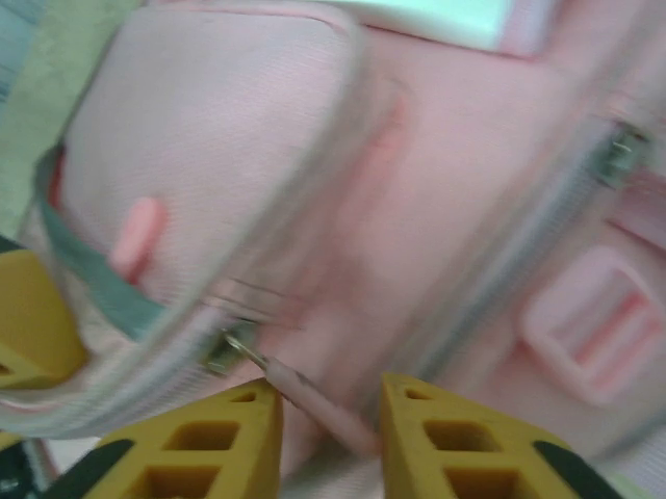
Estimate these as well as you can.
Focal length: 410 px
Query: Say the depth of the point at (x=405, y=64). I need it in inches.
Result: It's 4.6 in away.
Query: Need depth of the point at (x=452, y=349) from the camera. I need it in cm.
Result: The camera is 10.3 cm from the point at (x=452, y=349).
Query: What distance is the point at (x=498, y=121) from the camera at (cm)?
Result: 10.5 cm from the camera.
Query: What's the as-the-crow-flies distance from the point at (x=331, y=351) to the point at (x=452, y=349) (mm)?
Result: roughly 31 mm
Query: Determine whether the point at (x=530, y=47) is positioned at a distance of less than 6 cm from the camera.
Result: No
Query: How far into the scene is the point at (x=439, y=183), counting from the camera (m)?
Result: Depth: 0.106 m.
